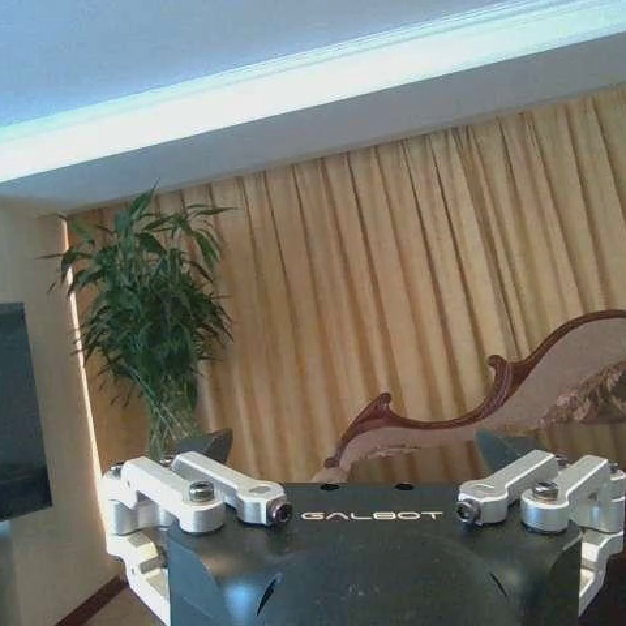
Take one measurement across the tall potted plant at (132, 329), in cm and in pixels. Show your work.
Actual size ≈ 67.7 cm
Opposite edges: (81, 344), (220, 305)
Apparent size = √((220 - 81)² + (344 - 305)²) = 144 px
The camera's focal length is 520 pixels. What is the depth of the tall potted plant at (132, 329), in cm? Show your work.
Depth = focal length · actual size / apparent size = 520 · 67.7 / 144 = 244.5 cm
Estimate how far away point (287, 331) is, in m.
3.10
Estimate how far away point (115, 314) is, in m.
2.35
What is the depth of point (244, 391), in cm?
310.1
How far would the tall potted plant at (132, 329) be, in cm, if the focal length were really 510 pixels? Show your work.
Depth = focal length · actual size / apparent size = 510 · 67.7 / 144 = 239.8 cm
